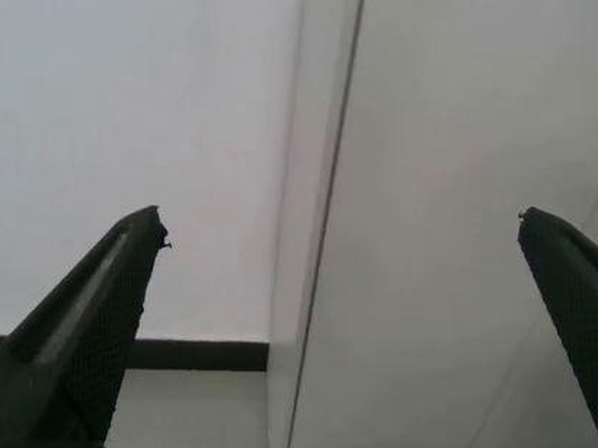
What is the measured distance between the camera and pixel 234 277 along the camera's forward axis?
81.3 centimetres

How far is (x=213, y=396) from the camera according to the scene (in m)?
0.858

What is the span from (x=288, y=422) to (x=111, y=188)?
0.426 meters

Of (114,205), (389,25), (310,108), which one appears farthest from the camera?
(114,205)

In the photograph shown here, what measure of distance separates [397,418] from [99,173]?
54.7cm

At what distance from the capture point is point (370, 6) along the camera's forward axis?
350 millimetres

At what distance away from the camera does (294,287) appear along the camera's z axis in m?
0.536

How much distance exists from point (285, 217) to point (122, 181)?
0.865ft

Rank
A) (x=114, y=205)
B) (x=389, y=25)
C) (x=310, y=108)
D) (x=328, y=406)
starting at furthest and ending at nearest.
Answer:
(x=114, y=205) → (x=328, y=406) → (x=310, y=108) → (x=389, y=25)

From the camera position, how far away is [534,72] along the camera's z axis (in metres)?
0.392

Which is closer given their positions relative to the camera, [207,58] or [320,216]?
[320,216]

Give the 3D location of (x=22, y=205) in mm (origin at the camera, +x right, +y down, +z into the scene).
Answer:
(-417, -27, 715)

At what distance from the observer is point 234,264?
801mm

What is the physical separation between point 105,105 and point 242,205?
0.240 m

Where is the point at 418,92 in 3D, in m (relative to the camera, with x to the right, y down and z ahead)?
(0.097, -0.108, 0.389)

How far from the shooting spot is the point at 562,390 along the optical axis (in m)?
0.631

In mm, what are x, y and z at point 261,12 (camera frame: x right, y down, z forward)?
(-50, -275, 623)

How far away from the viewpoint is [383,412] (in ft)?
1.991

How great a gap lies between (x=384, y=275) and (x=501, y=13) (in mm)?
255

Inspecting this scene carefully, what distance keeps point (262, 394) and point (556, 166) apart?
25.62 inches

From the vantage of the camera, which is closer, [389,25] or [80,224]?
[389,25]

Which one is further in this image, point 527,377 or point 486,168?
point 527,377

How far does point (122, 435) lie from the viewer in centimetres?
78.0
